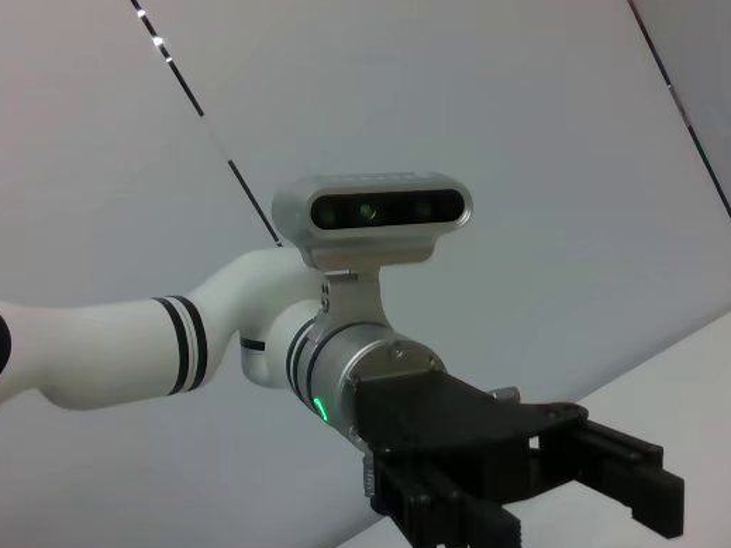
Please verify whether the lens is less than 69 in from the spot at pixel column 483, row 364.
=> yes
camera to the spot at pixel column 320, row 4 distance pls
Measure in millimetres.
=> around 727 mm
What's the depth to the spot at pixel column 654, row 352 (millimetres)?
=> around 838 mm
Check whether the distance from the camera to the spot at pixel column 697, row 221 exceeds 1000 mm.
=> no
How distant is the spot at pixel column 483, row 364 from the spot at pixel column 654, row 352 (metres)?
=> around 0.174 m
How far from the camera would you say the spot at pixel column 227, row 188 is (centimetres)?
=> around 73.9 cm
